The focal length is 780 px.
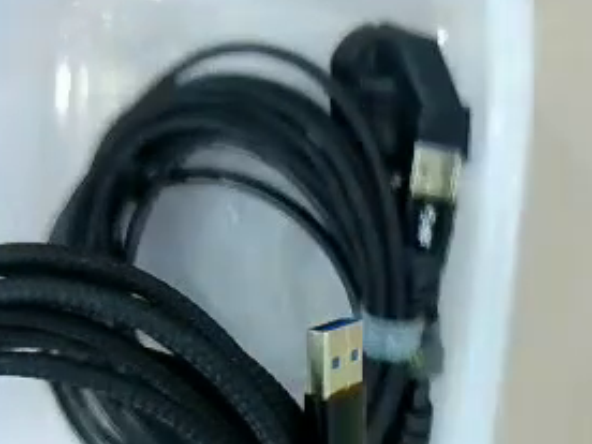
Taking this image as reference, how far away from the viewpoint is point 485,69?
0.182 m

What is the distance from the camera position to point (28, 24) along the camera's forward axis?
0.301 meters

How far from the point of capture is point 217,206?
0.313m

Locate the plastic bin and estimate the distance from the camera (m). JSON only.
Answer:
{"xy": [500, 121], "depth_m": 0.182}

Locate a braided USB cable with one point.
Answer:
(52, 361)

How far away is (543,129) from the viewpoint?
0.284 meters

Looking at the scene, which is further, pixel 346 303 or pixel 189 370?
pixel 346 303

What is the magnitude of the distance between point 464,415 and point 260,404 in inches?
3.38

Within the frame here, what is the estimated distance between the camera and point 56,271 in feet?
0.429

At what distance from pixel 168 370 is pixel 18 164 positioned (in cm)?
21.5

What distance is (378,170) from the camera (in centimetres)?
23.0

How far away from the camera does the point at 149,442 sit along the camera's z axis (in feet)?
1.021

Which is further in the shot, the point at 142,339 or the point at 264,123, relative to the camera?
the point at 264,123

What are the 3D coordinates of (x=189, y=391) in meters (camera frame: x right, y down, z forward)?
(-0.018, 0.028, 0.126)

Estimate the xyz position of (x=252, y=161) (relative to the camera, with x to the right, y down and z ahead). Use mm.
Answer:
(-17, -23, 301)

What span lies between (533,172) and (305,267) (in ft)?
0.315

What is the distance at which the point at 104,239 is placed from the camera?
30.1 centimetres

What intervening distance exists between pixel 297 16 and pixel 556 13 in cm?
9.8

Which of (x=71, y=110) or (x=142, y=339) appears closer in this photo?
(x=142, y=339)
